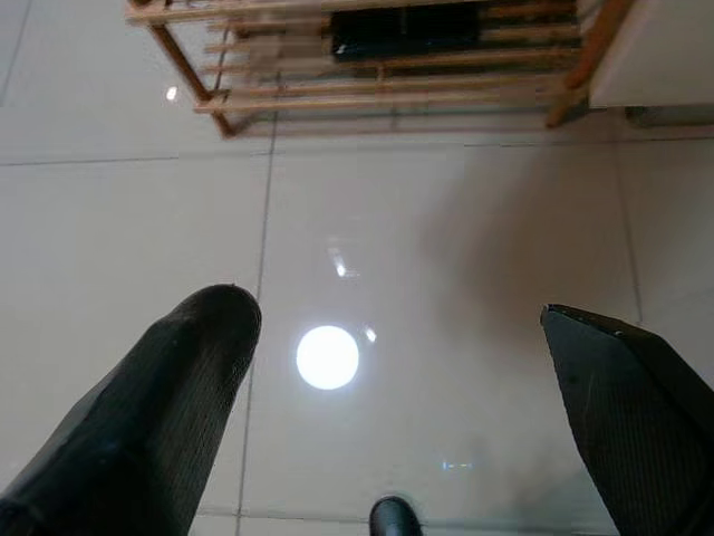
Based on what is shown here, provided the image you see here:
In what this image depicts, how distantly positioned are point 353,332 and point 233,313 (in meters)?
0.628

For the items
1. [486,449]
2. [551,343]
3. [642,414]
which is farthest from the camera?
[486,449]

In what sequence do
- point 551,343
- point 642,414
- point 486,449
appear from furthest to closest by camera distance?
point 486,449, point 551,343, point 642,414

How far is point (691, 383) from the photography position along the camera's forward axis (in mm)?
66

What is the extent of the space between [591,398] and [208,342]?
6.9 centimetres

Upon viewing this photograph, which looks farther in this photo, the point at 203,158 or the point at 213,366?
the point at 203,158

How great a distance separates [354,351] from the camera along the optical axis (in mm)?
698

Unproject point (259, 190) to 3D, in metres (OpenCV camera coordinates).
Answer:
(-0.185, -0.142, 0.797)

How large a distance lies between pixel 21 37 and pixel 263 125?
24.53 inches

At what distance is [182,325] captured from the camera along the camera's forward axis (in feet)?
0.243

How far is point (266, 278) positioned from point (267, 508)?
341 millimetres

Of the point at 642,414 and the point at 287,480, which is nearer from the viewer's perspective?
the point at 642,414

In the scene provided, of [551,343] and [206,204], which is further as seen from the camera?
[206,204]

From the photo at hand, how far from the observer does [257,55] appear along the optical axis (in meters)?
0.835

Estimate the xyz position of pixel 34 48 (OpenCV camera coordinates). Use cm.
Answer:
(-70.8, -47.7, 95.5)

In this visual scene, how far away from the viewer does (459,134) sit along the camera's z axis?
831 mm

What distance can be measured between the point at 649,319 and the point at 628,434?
0.787 meters

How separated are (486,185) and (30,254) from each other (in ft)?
2.756

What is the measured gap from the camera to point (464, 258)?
2.591 feet

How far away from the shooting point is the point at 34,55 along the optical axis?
3.115 feet

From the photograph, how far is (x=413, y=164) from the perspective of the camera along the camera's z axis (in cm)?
81.8

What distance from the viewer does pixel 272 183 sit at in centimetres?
80.1

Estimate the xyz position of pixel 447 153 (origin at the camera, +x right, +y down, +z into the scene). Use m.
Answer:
(0.152, -0.214, 0.825)
